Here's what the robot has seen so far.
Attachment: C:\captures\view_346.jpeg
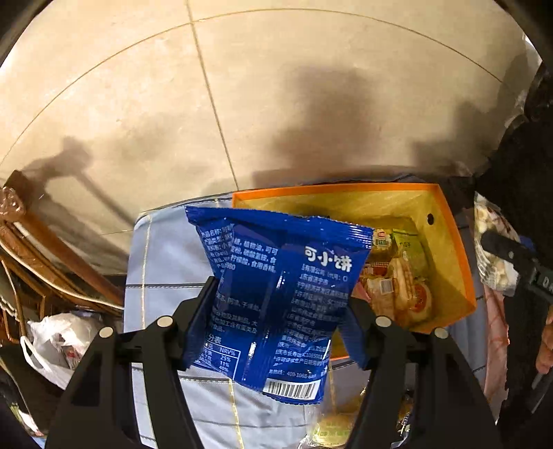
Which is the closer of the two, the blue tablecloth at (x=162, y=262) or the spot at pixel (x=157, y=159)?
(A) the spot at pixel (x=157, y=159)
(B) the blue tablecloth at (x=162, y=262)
A
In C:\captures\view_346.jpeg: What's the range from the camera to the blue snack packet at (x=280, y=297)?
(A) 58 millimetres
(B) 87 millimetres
B
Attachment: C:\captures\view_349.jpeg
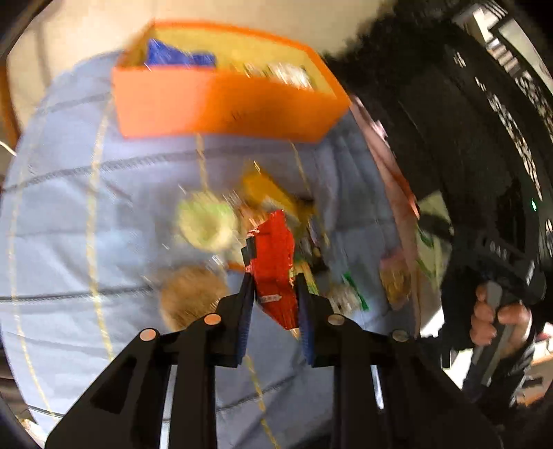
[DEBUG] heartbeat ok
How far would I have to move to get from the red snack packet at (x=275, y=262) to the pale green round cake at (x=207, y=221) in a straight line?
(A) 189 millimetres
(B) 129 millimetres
B
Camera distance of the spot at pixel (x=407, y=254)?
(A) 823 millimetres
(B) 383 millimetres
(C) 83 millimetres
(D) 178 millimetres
B
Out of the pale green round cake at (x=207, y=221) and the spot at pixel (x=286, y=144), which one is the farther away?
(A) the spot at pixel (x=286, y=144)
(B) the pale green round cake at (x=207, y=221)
A
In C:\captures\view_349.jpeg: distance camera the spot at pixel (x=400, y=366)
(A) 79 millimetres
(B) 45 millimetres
B
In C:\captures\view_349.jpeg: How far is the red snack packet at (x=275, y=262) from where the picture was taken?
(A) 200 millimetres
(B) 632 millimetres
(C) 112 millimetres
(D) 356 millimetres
C
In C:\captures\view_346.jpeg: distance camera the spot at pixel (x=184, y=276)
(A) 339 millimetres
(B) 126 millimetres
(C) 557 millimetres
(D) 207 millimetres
A
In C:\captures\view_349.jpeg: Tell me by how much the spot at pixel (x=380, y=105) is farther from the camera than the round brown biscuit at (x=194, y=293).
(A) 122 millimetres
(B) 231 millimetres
B
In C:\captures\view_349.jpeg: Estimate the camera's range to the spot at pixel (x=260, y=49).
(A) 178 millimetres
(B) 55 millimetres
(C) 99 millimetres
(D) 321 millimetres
D
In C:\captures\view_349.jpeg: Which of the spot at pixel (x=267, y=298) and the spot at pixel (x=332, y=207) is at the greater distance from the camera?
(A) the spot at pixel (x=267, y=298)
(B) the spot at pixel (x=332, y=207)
B
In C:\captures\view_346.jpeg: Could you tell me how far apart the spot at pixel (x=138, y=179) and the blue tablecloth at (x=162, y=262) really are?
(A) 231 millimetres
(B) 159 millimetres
B
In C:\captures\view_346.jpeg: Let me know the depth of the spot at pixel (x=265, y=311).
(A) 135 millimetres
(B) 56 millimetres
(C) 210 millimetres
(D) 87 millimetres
D
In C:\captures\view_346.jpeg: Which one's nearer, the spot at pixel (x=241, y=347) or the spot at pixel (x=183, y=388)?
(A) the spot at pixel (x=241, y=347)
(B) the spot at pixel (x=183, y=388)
A
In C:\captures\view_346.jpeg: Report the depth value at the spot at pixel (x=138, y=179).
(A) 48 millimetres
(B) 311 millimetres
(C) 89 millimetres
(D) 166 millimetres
B
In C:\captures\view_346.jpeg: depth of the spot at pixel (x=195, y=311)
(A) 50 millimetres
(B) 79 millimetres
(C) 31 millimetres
B
